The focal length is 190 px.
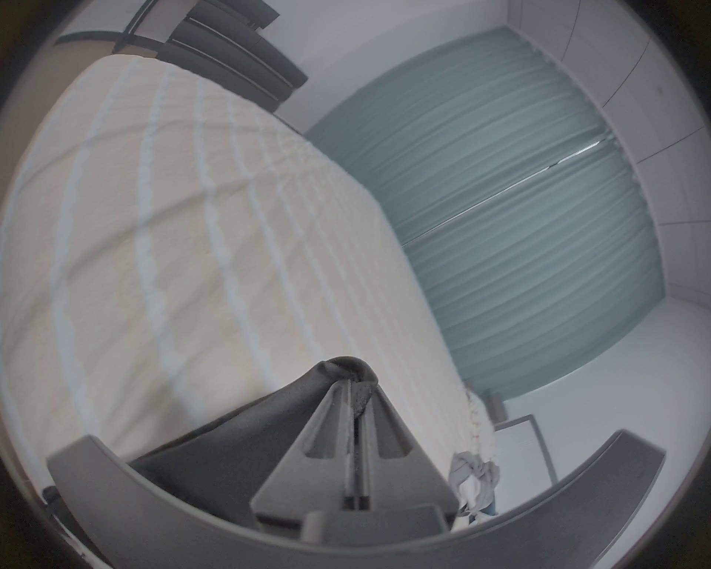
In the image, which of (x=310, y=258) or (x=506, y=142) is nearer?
(x=310, y=258)

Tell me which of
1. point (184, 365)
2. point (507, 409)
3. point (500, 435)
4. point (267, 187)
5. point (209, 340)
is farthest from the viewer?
point (507, 409)

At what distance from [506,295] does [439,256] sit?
632mm

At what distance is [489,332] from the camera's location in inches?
53.61

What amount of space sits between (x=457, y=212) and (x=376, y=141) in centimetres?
97.8

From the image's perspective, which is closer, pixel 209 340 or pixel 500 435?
pixel 209 340

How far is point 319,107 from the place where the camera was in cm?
159.9

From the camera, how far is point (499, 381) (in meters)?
1.369

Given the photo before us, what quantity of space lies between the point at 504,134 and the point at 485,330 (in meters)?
1.634

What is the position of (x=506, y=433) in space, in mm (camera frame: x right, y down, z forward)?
(1199, 1182, 1024)

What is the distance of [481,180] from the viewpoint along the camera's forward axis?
1.227m

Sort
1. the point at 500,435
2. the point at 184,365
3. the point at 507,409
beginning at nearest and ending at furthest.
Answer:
the point at 184,365 < the point at 500,435 < the point at 507,409

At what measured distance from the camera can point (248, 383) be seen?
148 millimetres

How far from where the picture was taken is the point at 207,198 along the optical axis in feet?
0.580

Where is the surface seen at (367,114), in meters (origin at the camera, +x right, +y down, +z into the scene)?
(0.118, -1.654, 1.486)

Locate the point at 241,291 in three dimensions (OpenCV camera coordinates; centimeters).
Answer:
(-11.7, 0.7, 18.2)

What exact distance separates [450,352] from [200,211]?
1.802 m

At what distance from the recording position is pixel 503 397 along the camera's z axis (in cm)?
136.8

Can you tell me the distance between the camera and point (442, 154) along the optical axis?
130.6cm

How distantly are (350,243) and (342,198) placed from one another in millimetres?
221

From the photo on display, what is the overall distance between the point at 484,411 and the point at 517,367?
1.990 feet

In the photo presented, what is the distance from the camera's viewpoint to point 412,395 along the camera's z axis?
0.417m
